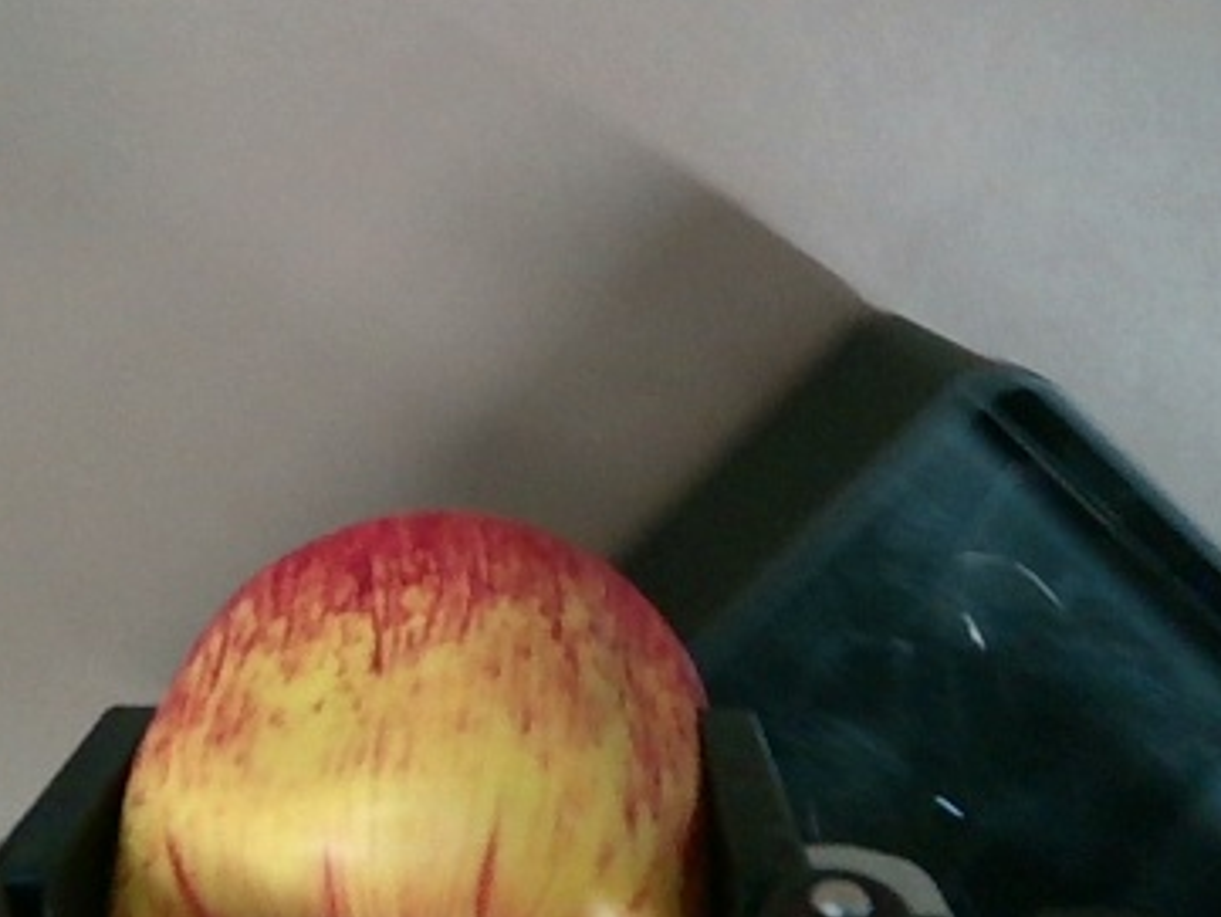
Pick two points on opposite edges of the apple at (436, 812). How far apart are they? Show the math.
Actual span ≈ 5.9 cm
Endpoints: (123, 812), (701, 812)
Span in pixels = 701 - 123 = 578 px
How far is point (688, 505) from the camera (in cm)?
43.9
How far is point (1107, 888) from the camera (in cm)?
46.2
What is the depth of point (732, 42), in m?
0.40
